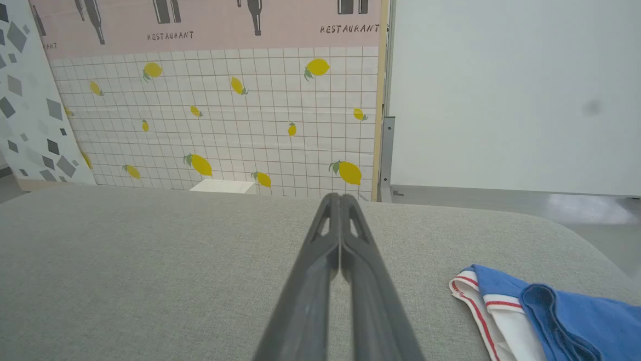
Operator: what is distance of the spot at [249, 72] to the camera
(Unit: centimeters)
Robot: 90.5cm
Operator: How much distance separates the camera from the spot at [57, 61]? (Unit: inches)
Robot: 40.4in
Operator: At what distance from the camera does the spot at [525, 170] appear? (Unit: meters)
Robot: 1.041m
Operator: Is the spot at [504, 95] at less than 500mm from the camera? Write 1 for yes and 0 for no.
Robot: 0
